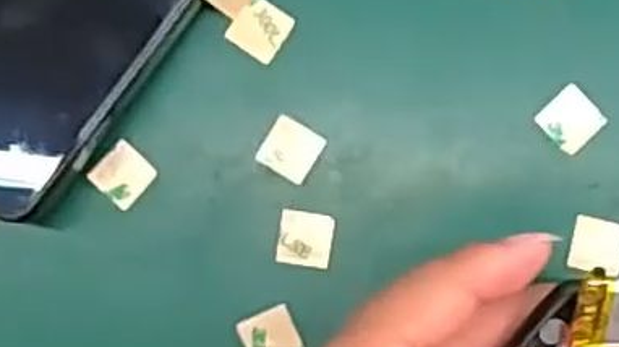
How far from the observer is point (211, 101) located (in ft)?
0.999

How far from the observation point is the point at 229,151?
0.995 feet

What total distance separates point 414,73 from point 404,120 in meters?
0.014

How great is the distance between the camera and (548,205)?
289 millimetres

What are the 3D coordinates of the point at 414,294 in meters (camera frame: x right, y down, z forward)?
(0.024, 0.028, 0.232)

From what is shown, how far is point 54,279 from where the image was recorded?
31.0cm

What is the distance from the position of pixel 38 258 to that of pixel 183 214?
0.145 ft

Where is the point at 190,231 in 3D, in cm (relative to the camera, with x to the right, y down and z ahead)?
(-3.4, 1.7, 30.5)

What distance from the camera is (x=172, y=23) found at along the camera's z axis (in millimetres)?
299

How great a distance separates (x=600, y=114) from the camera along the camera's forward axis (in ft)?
0.946

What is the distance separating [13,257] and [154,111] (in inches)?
2.33

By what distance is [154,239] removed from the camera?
1.008 feet

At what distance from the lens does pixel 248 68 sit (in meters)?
0.304

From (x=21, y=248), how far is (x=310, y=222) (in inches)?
3.33

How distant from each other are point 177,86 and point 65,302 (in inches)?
2.80

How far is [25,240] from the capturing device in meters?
0.310

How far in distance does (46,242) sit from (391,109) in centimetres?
10.8

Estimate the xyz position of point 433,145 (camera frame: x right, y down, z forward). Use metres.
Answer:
(0.036, -0.008, 0.295)
